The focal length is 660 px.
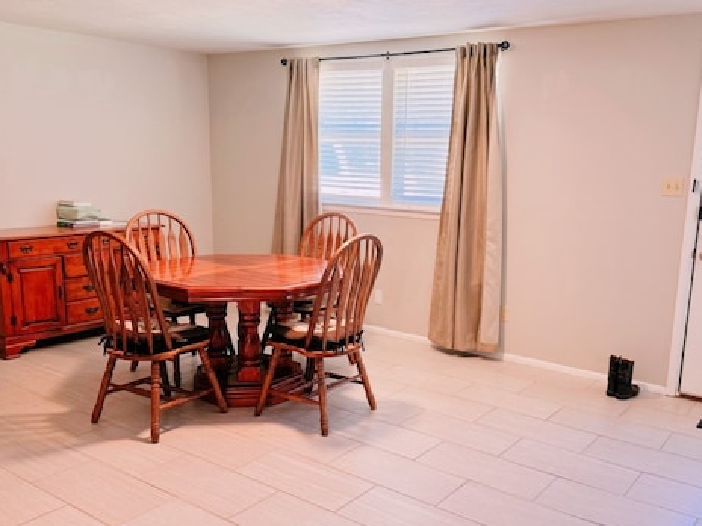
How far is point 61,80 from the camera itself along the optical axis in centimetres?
514

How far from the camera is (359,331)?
3538 mm

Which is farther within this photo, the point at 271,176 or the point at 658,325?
the point at 271,176

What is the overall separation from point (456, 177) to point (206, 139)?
271cm

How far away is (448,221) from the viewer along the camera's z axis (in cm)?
464

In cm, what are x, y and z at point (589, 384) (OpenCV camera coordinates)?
(153, 78, 412)

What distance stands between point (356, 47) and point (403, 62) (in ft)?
1.52

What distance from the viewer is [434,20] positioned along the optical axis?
415 cm

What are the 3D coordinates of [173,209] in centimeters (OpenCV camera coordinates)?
(-158, -47, 604)

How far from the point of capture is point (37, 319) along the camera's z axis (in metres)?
4.68

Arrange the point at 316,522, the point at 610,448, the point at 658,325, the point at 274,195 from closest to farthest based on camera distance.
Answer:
the point at 316,522, the point at 610,448, the point at 658,325, the point at 274,195

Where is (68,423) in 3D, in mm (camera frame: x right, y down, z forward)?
(-1454, 836, 3486)

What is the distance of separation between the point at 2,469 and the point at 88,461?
0.35 m

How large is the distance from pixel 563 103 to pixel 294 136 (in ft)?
7.35

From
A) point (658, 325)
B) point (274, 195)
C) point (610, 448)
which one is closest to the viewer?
point (610, 448)

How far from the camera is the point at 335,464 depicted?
3012mm

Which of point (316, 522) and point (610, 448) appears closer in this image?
point (316, 522)

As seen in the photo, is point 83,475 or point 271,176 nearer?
point 83,475

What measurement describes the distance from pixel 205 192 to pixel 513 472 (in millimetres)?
4278

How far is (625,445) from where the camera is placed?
322 centimetres

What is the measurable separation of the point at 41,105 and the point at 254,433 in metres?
3.16

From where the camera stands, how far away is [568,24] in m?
4.11

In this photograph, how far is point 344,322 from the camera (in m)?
3.44
